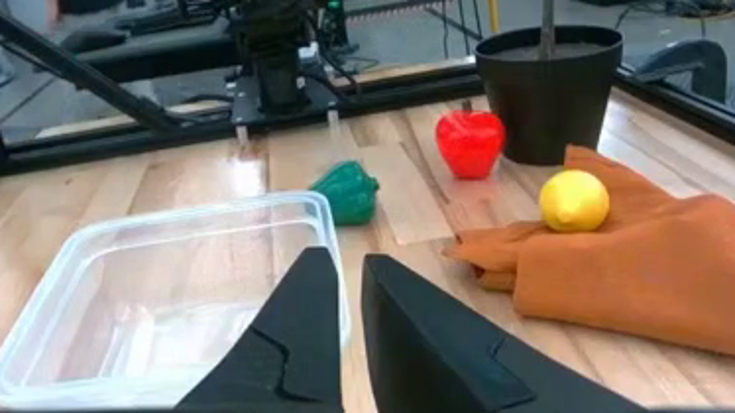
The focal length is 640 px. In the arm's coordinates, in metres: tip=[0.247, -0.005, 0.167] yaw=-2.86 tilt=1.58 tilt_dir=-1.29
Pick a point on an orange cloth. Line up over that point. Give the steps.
Orange cloth: at (684, 276)
Spot straight below the gripper: below the picture
Offset right in the picture ≈ 0.181 m
Offset up in the picture ≈ 0.197 m
Picture right, in the arm's axes = (cos(yaw), sin(yaw)) = (cos(-2.86), sin(-2.86)) = (-0.961, -0.278)
Picture up, in the arm's axes = (-sin(yaw), cos(yaw)) = (0.278, -0.961)
Move = offset right · picture right + offset up · picture up = 0.181 · (-0.961, -0.278) + 0.197 · (0.278, -0.961) = (-0.119, -0.240) m
New position = tip + move = (0.247, -0.005) + (-0.119, -0.240) = (0.128, -0.245) m
Length of the move = √((-0.119)² + (-0.240)²) = 0.268 m
Lined up to begin with (within 0.02 m)? 0.268 ≥ 0.02, so no
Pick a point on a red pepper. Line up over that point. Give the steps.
Red pepper: at (470, 128)
Spot straight below the gripper: below the picture
Offset right in the picture ≈ 0.130 m
Offset up in the picture ≈ 0.412 m
Picture right, in the arm's axes = (cos(yaw), sin(yaw)) = (cos(-2.86), sin(-2.86)) = (-0.961, -0.278)
Picture up, in the arm's axes = (-sin(yaw), cos(yaw)) = (0.278, -0.961)
Move = offset right · picture right + offset up · picture up = 0.130 · (-0.961, -0.278) + 0.412 · (0.278, -0.961) = (-0.010, -0.432) m
New position = tip + move = (0.247, -0.005) + (-0.010, -0.432) = (0.237, -0.437) m
Length of the move = √((-0.010)² + (-0.432)²) = 0.432 m
Lined up to begin with (within 0.02 m)? 0.432 ≥ 0.02, so no
